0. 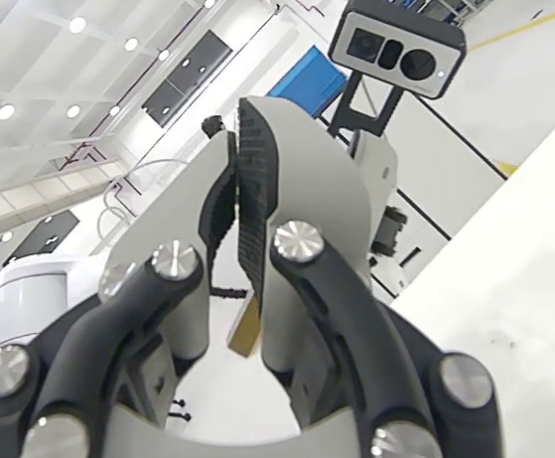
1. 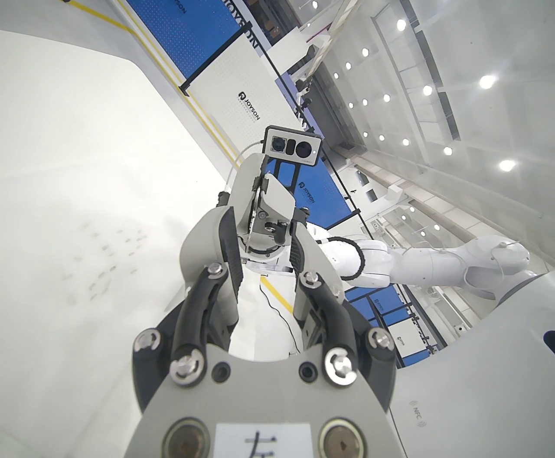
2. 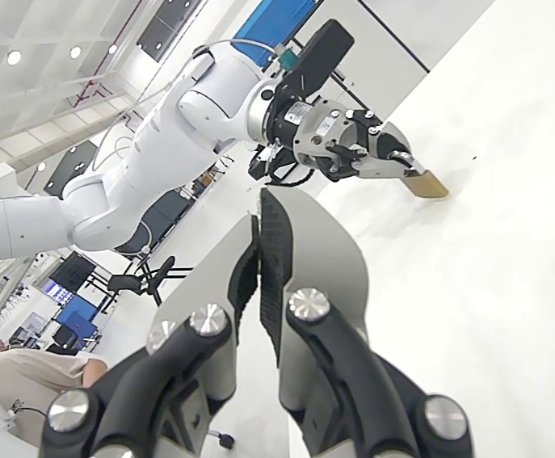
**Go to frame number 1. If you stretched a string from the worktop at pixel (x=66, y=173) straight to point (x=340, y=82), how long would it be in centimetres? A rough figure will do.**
828 cm

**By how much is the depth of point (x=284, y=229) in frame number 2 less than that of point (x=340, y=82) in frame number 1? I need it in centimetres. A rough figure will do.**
644 cm

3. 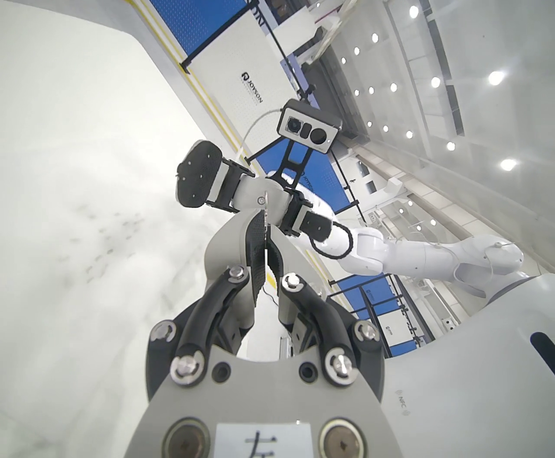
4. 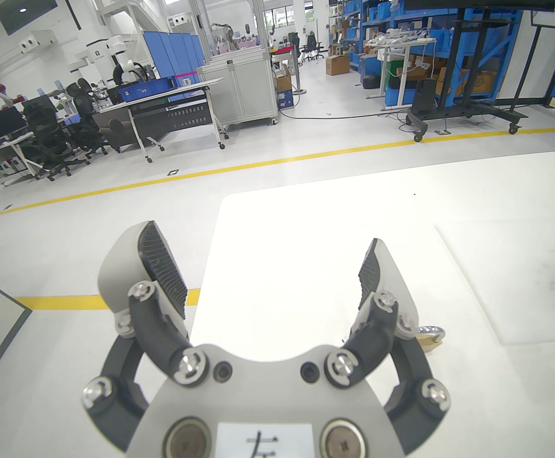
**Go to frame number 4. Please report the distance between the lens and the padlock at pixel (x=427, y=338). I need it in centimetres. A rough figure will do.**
21 cm

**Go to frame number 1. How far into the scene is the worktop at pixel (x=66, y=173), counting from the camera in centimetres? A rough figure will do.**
22 cm

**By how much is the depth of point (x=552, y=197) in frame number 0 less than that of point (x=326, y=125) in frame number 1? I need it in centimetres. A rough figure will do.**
663 cm

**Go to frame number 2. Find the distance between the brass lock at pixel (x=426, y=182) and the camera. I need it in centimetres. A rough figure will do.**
40 cm

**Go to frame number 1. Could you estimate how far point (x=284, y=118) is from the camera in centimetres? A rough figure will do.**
265 cm

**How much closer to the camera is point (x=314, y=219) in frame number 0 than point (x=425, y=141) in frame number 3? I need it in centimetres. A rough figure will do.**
519 cm

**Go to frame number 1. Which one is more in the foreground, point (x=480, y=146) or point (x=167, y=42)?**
Point (x=167, y=42)

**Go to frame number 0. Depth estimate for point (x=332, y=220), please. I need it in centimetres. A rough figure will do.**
10 cm

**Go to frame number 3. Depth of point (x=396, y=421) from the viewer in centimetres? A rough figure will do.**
31 cm

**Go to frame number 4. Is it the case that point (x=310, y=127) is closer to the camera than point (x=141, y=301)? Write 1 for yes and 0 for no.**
0

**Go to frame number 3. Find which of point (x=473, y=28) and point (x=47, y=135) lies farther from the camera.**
Point (x=473, y=28)

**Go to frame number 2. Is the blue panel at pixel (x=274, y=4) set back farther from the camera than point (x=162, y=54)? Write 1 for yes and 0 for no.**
0

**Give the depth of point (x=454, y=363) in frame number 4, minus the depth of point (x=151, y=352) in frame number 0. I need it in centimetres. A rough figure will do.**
13 cm

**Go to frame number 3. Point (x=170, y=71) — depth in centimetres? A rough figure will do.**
228 cm

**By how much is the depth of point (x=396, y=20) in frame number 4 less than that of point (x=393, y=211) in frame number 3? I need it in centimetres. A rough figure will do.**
344 cm

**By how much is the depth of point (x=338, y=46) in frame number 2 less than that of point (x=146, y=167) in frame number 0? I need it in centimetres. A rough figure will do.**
538 cm

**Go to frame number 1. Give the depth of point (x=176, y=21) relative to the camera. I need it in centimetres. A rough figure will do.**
221 cm

